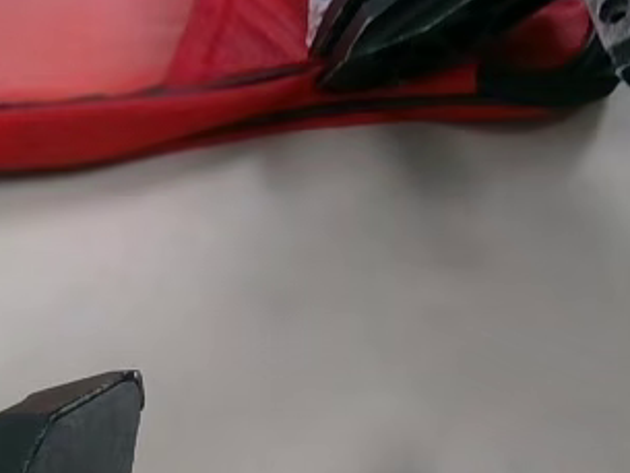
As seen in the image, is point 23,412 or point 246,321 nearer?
point 23,412

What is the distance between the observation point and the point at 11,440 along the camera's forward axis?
0.240 ft

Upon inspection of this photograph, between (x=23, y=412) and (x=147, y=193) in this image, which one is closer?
(x=23, y=412)

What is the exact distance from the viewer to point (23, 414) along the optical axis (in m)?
0.078

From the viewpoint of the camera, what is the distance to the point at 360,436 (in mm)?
161

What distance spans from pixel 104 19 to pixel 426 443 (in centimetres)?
15.4

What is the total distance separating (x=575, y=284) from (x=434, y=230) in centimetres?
3.6

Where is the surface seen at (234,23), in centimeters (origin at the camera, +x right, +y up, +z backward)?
(-2.3, 6.1, -23.8)

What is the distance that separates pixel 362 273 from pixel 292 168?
39mm

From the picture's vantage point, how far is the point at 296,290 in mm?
188

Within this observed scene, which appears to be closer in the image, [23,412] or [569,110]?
[23,412]

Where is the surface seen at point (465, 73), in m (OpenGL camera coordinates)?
(0.040, 0.043, -0.220)

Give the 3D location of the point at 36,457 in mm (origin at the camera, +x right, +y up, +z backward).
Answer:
(-25, -20, -71)

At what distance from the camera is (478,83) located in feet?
0.723

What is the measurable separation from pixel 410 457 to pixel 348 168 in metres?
0.085

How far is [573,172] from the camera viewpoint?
21.7cm

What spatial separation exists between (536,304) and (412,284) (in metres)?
0.029

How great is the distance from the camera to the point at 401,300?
7.37 inches

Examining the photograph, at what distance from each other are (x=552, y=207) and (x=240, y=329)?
0.087 meters

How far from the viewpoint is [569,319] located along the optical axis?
0.183 metres

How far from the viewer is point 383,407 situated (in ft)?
0.545
